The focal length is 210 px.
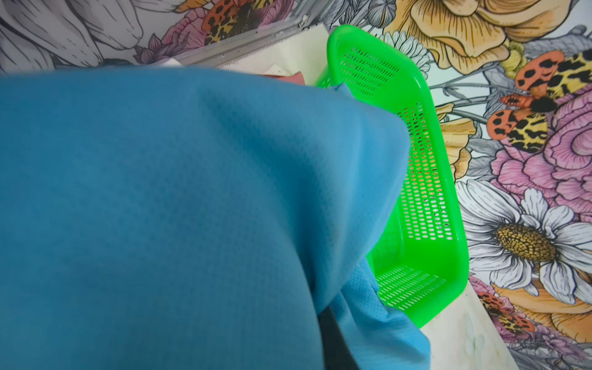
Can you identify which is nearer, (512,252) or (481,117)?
(481,117)

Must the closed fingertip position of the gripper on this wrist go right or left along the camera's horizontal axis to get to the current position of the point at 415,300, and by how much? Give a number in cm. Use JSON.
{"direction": "right", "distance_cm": 16.8}

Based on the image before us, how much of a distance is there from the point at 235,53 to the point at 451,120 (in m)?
0.429

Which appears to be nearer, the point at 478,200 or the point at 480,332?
the point at 478,200

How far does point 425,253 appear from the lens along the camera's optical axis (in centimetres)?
38.1

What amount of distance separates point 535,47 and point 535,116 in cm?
10.1

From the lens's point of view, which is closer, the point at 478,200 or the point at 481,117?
the point at 481,117

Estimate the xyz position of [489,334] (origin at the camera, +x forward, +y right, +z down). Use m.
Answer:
(0.553, 0.536, 0.389)

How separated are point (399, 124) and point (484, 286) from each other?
75.0 cm

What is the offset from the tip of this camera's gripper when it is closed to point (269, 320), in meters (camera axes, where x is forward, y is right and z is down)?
(-0.041, -0.004, -0.017)

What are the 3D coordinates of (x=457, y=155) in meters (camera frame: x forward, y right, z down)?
(0.438, 0.358, -0.044)

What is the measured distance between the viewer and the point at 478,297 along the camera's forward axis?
0.605 m

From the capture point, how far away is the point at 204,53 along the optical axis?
1.051 ft

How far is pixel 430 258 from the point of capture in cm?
37.1

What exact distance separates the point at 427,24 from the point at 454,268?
387mm

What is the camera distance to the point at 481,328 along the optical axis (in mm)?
535

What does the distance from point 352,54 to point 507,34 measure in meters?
0.231

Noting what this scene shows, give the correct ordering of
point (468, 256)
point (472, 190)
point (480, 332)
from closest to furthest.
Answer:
point (468, 256) → point (472, 190) → point (480, 332)

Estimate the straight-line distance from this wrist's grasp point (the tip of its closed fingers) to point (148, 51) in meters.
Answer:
0.304

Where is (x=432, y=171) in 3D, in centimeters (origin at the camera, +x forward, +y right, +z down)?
(38.3, 26.6, -1.1)

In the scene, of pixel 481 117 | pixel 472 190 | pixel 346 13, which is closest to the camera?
pixel 481 117

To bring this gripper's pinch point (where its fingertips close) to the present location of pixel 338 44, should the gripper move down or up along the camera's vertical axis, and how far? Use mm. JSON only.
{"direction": "up", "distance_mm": 217}

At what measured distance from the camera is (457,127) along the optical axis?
1.350 feet

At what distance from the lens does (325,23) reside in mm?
450

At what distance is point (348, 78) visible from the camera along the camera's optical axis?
0.370 m

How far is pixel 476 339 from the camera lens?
510 millimetres

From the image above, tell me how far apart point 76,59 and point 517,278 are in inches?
34.73
